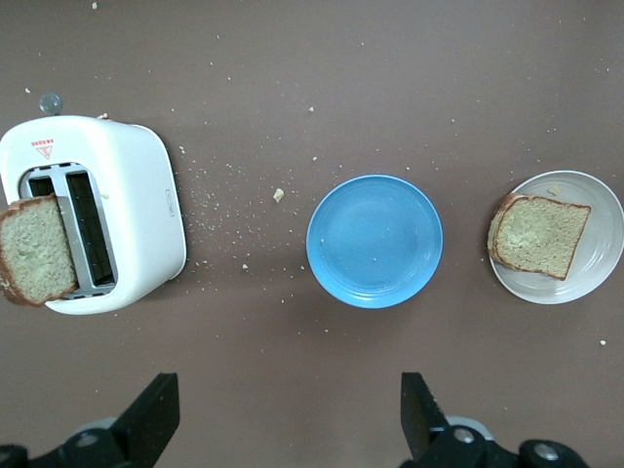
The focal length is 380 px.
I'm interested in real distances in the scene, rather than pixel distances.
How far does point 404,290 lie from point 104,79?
532 millimetres

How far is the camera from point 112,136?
415 mm

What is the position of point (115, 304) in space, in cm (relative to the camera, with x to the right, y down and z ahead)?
(-22.7, 7.5, 42.7)

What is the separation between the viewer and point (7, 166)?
39.8 centimetres

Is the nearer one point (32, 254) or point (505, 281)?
point (32, 254)

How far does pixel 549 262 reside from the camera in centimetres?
54.4

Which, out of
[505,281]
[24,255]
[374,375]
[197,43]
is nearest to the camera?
[24,255]

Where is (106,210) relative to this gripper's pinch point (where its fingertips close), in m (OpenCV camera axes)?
(-0.215, -0.093, 0.241)

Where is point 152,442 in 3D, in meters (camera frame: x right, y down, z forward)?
(-0.055, 0.069, 0.126)

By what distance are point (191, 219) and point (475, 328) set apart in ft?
1.544

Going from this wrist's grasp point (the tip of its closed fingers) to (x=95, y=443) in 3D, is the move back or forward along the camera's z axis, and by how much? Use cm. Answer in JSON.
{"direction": "back", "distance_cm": 6.3}

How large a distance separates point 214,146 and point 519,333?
1.803 feet

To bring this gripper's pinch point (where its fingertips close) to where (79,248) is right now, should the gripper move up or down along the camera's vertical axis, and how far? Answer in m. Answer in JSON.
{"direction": "up", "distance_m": 0.051}

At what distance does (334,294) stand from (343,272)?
0.037 metres

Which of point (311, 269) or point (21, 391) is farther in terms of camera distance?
point (21, 391)

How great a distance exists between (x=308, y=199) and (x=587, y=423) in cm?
58.6

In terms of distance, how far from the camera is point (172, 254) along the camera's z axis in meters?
0.515

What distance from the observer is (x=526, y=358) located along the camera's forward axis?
599mm

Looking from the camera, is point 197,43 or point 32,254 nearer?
point 32,254

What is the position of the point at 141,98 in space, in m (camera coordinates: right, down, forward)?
(-0.250, -0.201, 0.540)

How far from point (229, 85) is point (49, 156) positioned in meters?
0.249

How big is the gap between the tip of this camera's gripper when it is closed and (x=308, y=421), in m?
0.523

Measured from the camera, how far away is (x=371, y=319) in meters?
0.593

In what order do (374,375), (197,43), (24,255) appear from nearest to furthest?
(24,255) → (197,43) → (374,375)

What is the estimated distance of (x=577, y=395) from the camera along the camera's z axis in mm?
608

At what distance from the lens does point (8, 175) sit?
401mm

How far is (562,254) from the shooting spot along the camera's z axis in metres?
0.543
